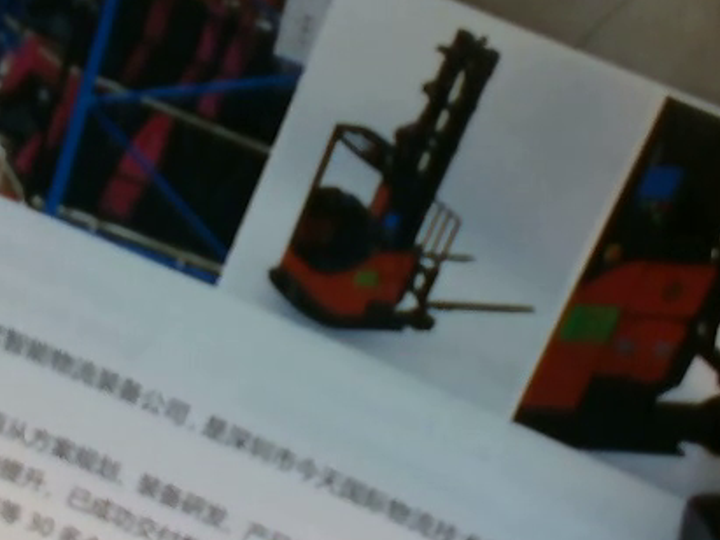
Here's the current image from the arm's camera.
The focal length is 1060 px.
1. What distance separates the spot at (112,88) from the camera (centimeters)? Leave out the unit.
12.7
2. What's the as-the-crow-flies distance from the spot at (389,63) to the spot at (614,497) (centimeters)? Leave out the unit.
5.7
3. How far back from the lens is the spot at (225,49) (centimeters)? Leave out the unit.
12.5
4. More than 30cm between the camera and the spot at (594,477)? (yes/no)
No.
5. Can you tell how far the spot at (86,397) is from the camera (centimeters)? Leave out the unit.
13.2
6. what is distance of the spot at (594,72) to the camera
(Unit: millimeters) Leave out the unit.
120
